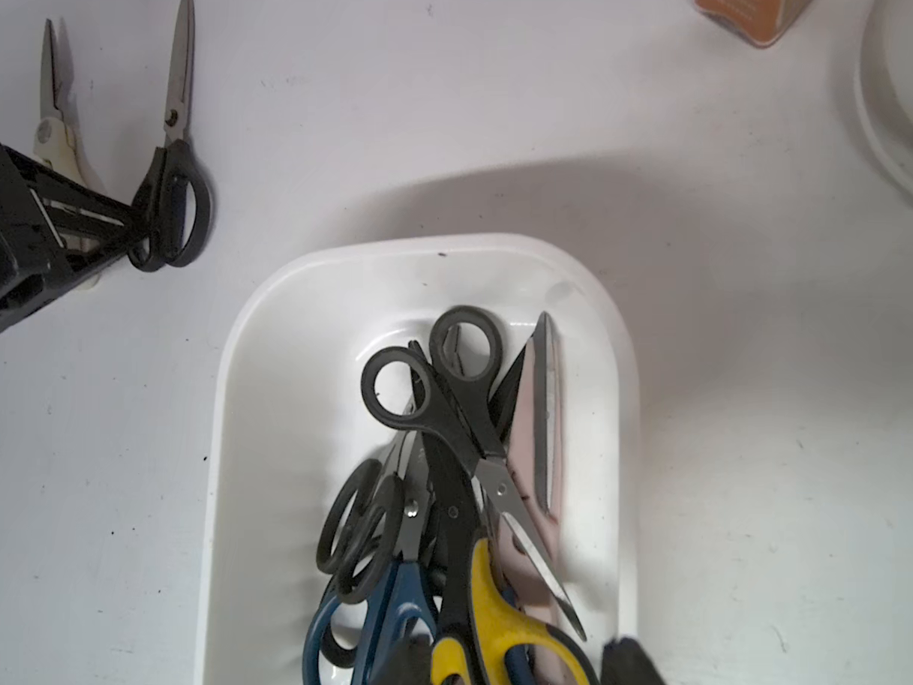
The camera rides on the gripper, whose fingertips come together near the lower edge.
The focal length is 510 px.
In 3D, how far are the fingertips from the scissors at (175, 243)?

Around 308 millimetres, I'd say.

